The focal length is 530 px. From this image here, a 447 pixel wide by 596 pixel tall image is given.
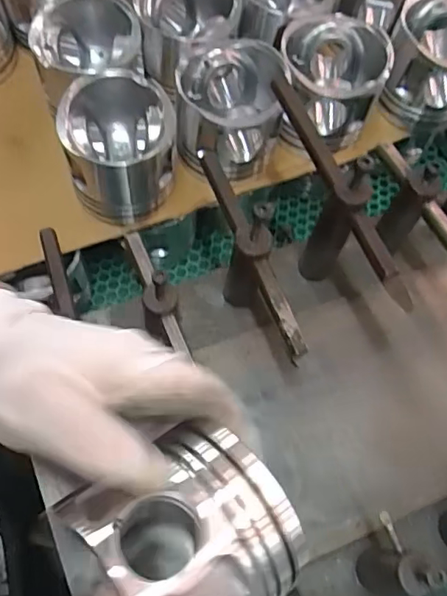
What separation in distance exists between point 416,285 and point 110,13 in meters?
0.33

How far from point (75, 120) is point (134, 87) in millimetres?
54

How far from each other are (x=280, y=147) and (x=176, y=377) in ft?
0.99

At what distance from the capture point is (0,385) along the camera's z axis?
19.5 centimetres

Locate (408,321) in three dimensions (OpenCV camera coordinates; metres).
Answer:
(0.130, 0.017, 0.379)

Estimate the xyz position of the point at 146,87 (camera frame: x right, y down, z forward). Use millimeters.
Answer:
(-58, -157, 414)

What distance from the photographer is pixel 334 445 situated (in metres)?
0.33

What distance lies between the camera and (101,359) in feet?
0.69

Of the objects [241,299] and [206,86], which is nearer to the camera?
[241,299]

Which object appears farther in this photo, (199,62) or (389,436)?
(199,62)

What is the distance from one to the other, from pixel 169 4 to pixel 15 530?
0.43 meters

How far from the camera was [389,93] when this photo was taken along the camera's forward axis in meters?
0.48

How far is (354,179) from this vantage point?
12.35 inches

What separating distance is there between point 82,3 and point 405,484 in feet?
1.44

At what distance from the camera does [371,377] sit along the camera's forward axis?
35.6cm

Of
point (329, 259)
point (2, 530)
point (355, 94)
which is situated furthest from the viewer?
point (355, 94)

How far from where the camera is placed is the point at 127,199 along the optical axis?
0.41 metres

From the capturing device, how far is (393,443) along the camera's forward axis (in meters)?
0.34

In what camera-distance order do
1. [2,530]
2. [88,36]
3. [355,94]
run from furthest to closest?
[88,36], [355,94], [2,530]

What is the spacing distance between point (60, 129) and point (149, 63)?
106 mm

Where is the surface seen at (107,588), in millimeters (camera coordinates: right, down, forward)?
(-47, 117, 202)

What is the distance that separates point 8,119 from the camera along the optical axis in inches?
18.87

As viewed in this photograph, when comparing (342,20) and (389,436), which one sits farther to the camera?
(342,20)
